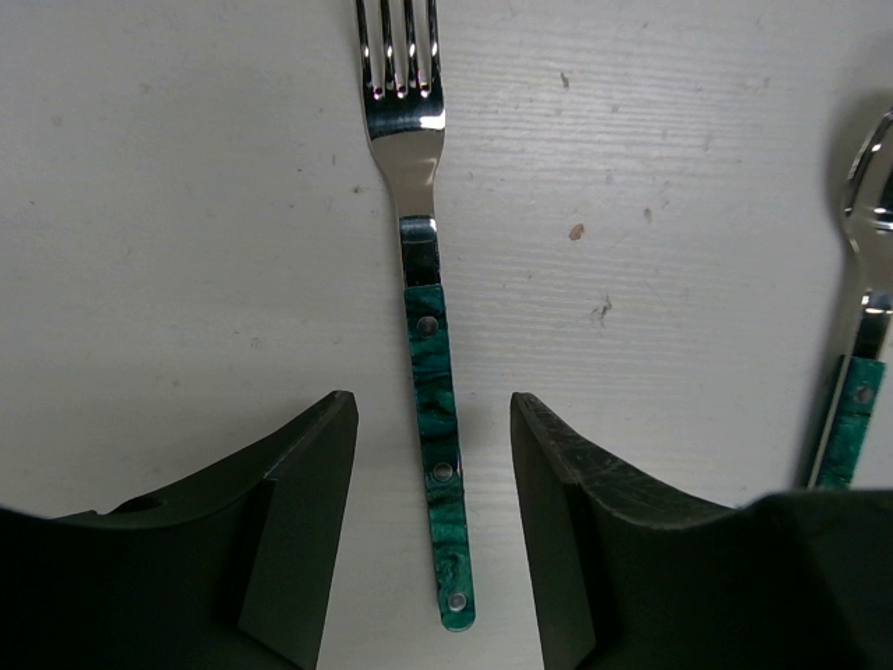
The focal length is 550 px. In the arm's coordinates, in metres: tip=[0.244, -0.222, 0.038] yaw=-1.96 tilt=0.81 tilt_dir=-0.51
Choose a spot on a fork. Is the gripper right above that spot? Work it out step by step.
Fork: pixel (405, 108)
Where the gripper would land: (424, 390)
Gap right in the image ≈ -0.005 m
Gap up in the image ≈ 0.086 m
Image right, in the arm's axes = (cos(yaw), sin(yaw)) = (cos(-1.96), sin(-1.96)) = (-0.379, -0.925)
Image up, in the arm's axes = (-sin(yaw), cos(yaw)) = (0.925, -0.379)
Move = gap right · image right + gap up · image up = -0.005 · (-0.379, -0.925) + 0.086 · (0.925, -0.379) = (0.081, -0.028) m
New position = tip + move = (0.244, -0.222) + (0.081, -0.028) = (0.325, -0.250) m
Length of the move = √(0.081² + (-0.028)²) = 0.086 m
Lined up (within 0.02 m)? 0.086 ≥ 0.02, so no
